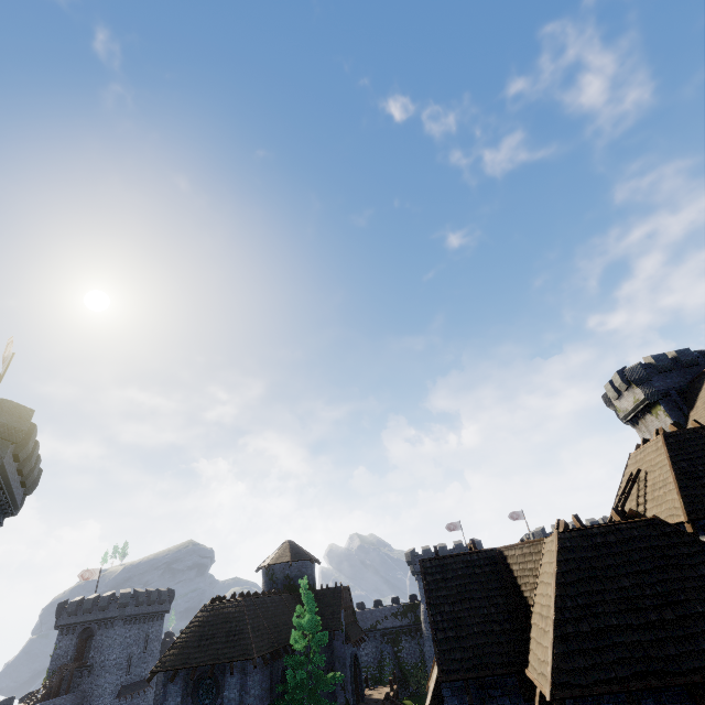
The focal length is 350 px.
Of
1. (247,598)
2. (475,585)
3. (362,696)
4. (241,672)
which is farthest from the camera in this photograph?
(362,696)

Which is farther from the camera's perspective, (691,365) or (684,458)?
(691,365)

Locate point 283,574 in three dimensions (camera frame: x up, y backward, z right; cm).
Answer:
(-2210, -3509, -685)

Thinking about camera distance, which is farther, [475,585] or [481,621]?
[475,585]

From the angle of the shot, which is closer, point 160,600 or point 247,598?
point 247,598

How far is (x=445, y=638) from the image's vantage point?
37.5 ft

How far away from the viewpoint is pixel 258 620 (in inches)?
983

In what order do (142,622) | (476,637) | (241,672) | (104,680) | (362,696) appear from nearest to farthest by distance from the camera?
1. (476,637)
2. (241,672)
3. (362,696)
4. (104,680)
5. (142,622)

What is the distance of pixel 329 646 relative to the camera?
31.1m

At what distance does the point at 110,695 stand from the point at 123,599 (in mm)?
10374

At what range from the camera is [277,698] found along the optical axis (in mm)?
23219

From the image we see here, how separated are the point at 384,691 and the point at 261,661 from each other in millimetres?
20521

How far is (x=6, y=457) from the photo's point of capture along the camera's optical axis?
17.9m

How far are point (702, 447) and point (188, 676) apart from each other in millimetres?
30415

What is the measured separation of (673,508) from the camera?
1213 centimetres

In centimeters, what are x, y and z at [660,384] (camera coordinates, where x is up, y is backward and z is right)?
(-308, -3338, 2915)

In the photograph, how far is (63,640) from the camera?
49.5 metres

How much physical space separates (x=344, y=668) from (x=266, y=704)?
32.4ft

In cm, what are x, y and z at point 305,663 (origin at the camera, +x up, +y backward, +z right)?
(-2138, -2422, -322)

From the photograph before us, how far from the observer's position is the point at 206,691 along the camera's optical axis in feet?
72.0

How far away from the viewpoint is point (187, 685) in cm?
2206

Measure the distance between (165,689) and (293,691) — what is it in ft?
26.3

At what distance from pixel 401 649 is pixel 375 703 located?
24.6 meters
